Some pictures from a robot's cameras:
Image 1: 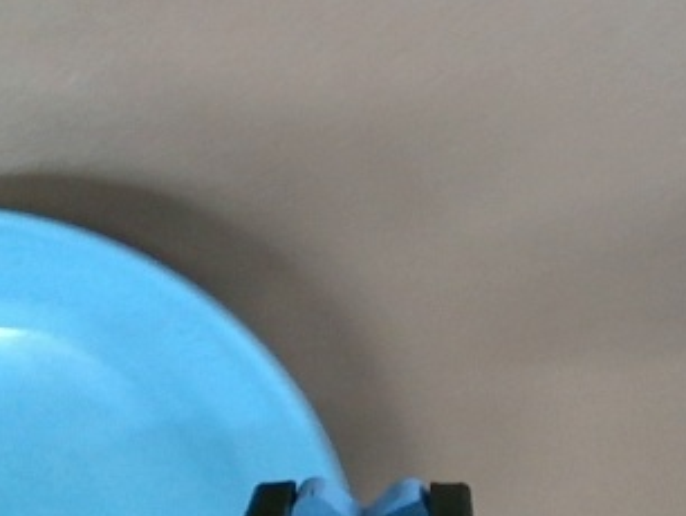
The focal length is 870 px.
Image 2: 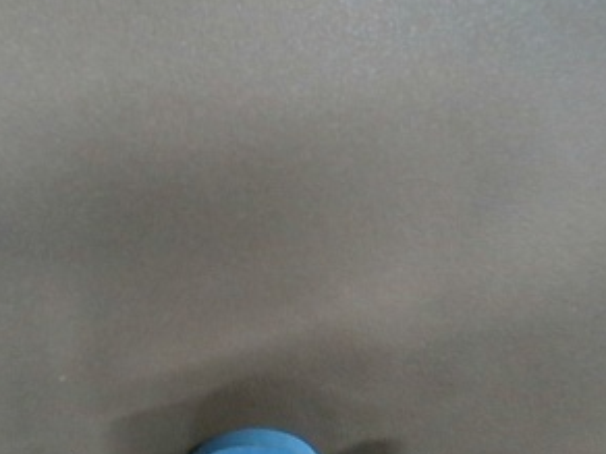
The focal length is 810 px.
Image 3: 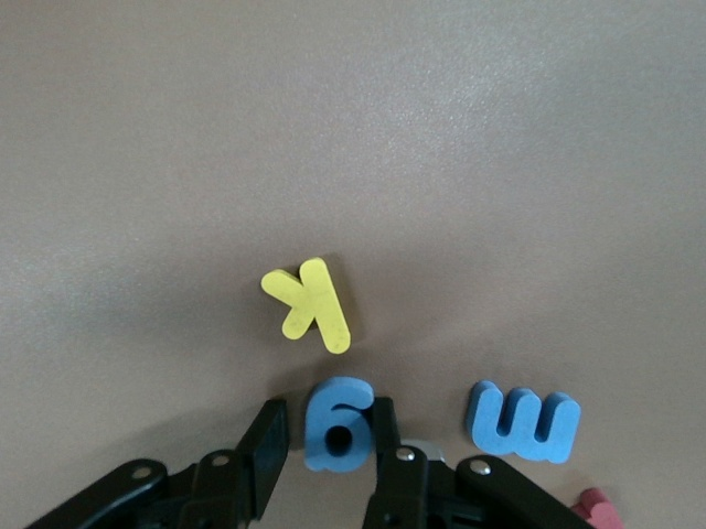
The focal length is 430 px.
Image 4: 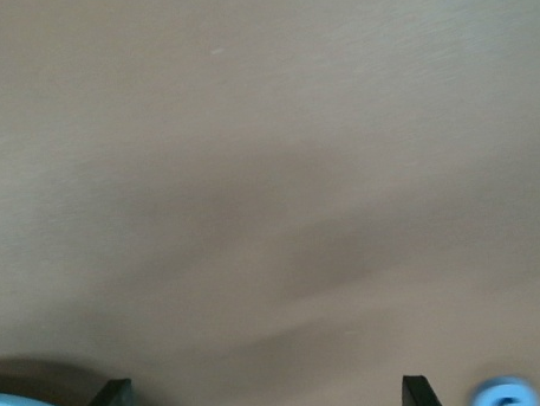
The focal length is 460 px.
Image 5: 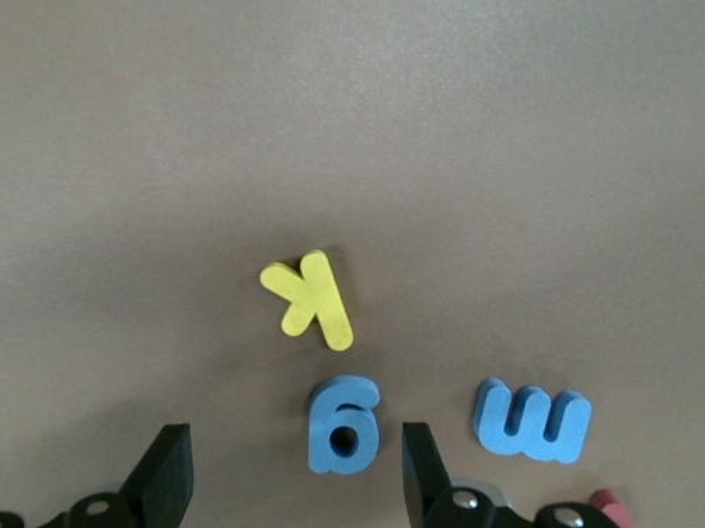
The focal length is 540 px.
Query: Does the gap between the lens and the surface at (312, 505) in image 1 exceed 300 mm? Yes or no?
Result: No.
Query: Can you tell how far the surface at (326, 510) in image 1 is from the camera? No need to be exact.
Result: About 152 mm from the camera.
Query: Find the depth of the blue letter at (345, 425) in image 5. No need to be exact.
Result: I'd estimate 184 mm.
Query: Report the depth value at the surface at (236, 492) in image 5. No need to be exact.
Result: 194 mm.
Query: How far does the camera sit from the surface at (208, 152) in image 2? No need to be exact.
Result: About 156 mm from the camera.
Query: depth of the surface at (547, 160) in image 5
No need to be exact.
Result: It's about 176 mm away.
